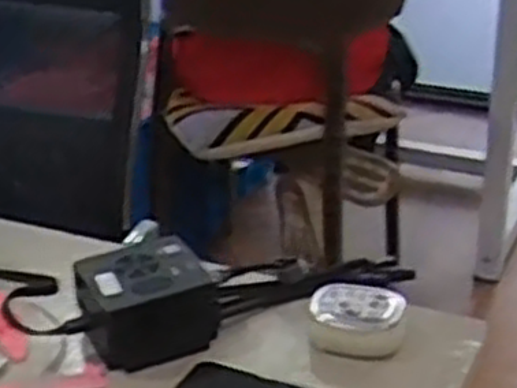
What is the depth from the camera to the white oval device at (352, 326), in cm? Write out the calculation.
Edge pixels: (309, 321), (406, 321)
True span parallel to the image plane ~ 6.3 cm
Span in the image = 406 - 309 = 97 px
Focal length ~ 970 px
Depth = focal length * true span / span in the image = 970 * 6.3 / 97 = 63.0 cm
